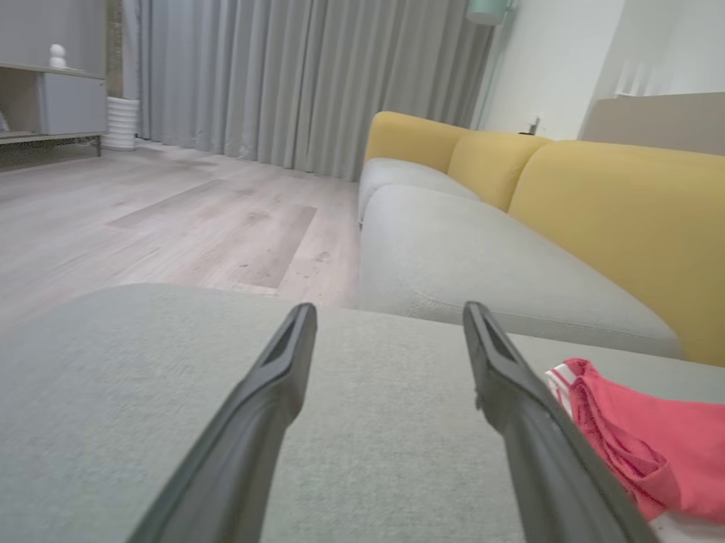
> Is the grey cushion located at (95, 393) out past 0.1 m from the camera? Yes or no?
yes
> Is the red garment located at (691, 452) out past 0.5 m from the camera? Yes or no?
no
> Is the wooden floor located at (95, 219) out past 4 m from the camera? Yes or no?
no
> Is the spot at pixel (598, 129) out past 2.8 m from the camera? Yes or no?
no
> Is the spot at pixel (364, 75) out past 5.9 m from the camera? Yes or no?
no
